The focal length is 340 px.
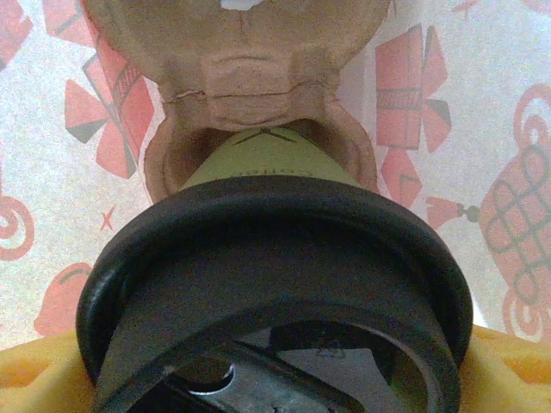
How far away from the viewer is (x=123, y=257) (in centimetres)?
6.7

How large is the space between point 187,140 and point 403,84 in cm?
10.9

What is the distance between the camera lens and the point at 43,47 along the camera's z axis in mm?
142

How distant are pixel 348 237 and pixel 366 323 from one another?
0.061ft

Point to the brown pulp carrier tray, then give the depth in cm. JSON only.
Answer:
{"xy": [258, 77], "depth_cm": 13.7}

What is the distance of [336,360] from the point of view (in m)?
0.077

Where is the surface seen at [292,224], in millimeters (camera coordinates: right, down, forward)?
(4, 3, 73)

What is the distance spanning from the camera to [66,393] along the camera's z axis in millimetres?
69

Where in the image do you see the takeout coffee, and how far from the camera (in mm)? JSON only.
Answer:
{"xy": [275, 246], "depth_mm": 68}

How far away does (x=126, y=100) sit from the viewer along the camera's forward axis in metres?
0.157

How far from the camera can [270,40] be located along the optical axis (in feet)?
0.458

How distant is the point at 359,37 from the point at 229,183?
4.33 inches

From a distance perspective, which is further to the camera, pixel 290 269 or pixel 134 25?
pixel 134 25

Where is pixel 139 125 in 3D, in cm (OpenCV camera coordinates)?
(-6.6, -4.1, 16.3)

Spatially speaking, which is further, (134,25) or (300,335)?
(134,25)

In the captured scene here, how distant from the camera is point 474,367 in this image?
0.239ft

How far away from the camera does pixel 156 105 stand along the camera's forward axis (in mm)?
167

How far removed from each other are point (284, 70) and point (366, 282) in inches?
4.04

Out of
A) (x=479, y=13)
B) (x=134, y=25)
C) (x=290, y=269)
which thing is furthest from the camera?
(x=479, y=13)
